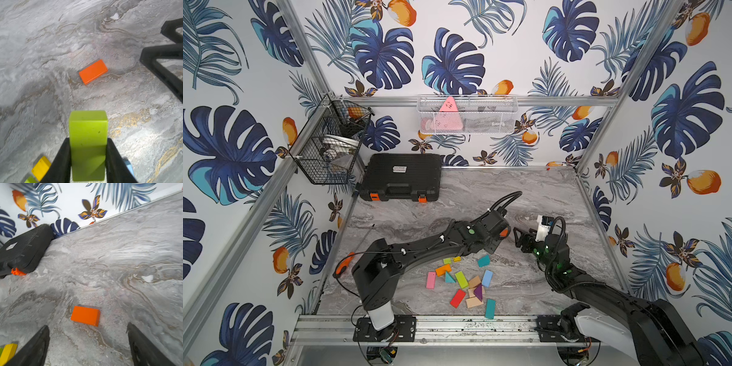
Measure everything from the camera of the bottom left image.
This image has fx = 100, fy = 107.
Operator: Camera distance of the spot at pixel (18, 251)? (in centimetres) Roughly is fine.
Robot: That's 45 cm.
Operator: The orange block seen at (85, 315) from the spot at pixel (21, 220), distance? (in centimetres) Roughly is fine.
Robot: I get 64 cm.
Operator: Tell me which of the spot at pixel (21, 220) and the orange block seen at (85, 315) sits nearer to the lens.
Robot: Closer: the orange block seen at (85, 315)
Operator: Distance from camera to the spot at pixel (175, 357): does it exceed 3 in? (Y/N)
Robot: Y
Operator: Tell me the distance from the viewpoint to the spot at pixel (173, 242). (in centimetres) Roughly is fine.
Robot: The camera is 25 cm from the spot at pixel (173, 242).
